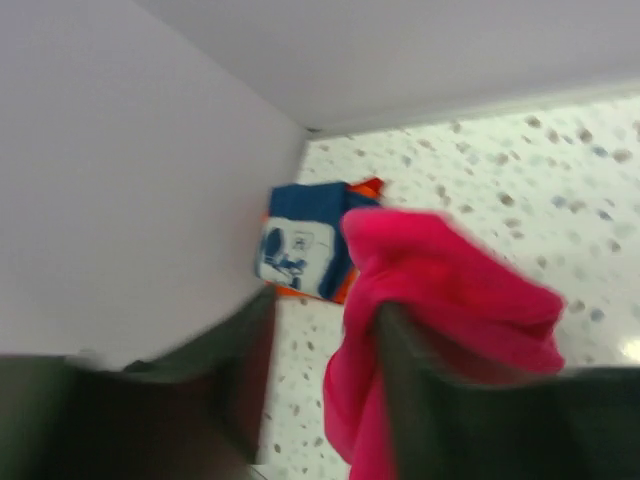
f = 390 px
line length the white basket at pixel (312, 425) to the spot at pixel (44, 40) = White basket not visible.
shirt visible = Yes.
